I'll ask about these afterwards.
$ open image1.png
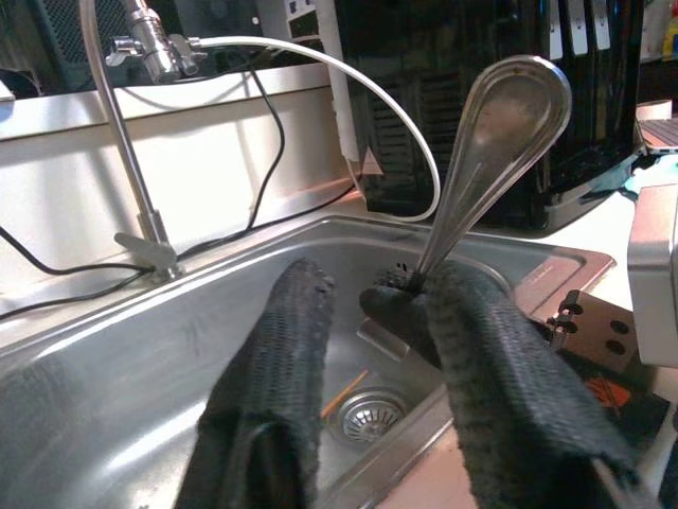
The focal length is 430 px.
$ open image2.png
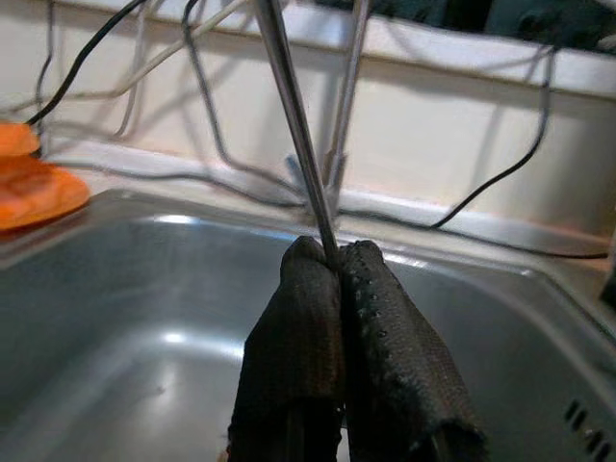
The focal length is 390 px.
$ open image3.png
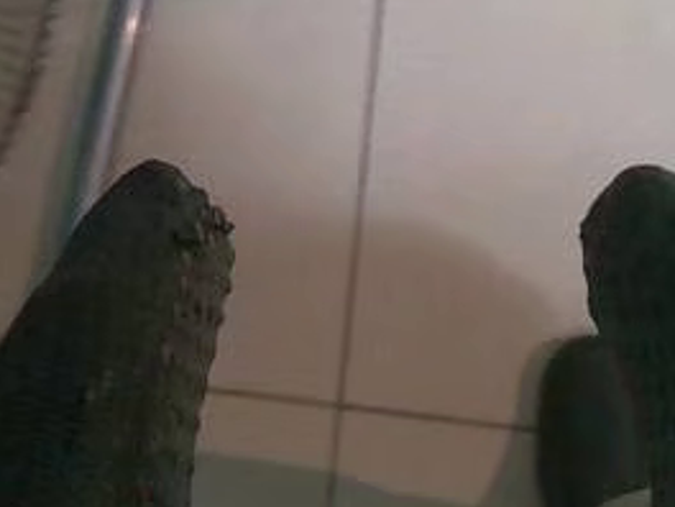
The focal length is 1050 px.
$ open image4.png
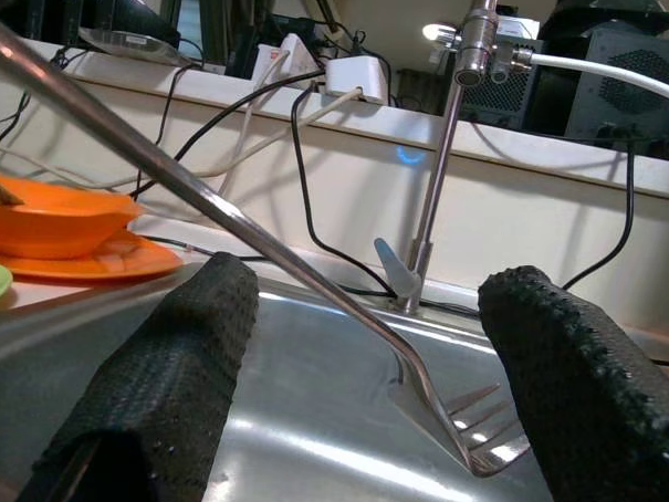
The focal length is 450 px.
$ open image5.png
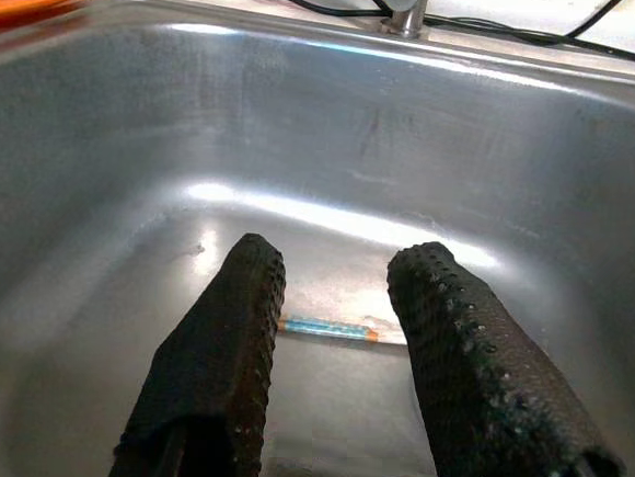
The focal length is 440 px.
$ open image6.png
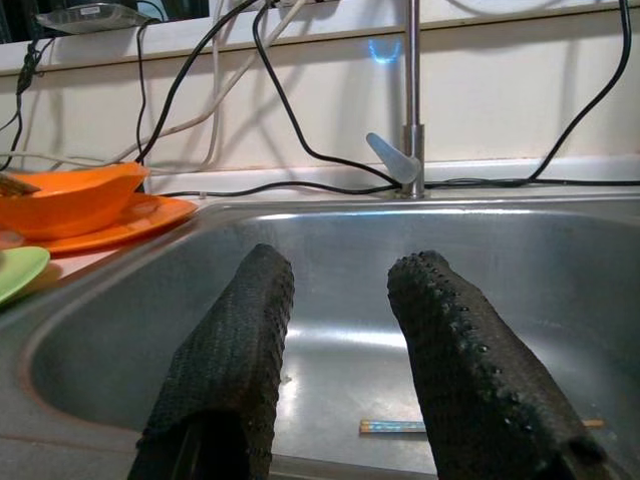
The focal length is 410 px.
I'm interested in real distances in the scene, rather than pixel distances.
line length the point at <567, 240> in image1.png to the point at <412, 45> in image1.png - 288 mm
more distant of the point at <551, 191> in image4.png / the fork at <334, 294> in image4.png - the point at <551, 191> in image4.png
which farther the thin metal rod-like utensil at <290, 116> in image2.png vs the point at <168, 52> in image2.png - the point at <168, 52> in image2.png
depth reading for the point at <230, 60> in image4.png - 625 mm
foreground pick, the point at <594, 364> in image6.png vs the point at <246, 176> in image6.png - the point at <594, 364> in image6.png
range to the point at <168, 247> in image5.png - 393 mm
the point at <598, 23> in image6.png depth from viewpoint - 435 mm
